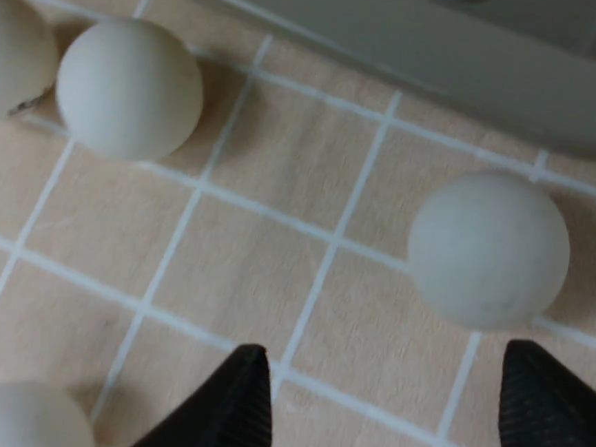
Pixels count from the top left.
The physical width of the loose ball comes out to 3.9 centimeters.
